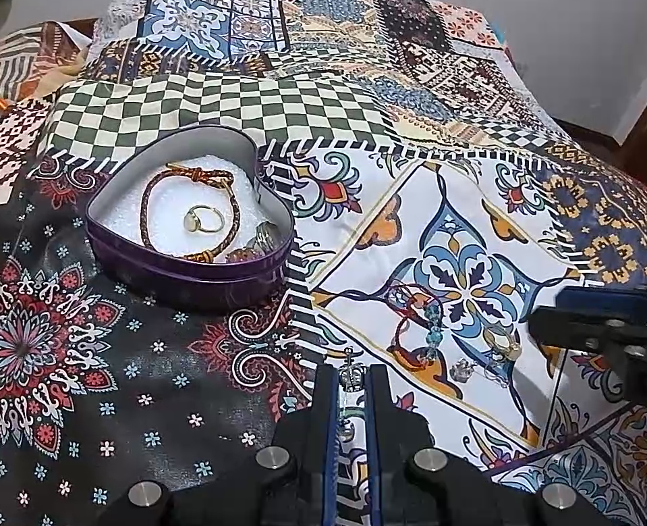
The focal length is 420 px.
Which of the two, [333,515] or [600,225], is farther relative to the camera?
[600,225]

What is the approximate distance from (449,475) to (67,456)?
0.464 ft

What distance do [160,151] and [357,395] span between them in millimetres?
161

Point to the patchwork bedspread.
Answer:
(488, 109)

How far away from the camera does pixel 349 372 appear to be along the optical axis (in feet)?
0.595

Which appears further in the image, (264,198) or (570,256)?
(570,256)

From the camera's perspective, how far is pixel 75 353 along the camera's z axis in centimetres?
15.6

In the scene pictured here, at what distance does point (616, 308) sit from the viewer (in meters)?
0.161

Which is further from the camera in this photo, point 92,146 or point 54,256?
point 92,146

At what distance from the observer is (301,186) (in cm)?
24.4

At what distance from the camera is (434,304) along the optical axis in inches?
8.71

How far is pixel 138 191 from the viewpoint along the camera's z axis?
7.49 inches

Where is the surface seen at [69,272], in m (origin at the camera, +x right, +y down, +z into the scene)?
(-0.131, 0.004, 0.184)

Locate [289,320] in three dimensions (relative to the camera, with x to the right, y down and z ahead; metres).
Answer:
(-0.016, 0.027, 0.193)

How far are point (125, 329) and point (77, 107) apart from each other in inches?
7.25

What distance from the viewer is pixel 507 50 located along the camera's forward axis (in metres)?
0.717

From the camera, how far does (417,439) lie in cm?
8.6

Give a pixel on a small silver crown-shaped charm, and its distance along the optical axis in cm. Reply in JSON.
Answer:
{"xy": [351, 375], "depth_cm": 18.1}

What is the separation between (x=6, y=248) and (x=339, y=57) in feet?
1.398
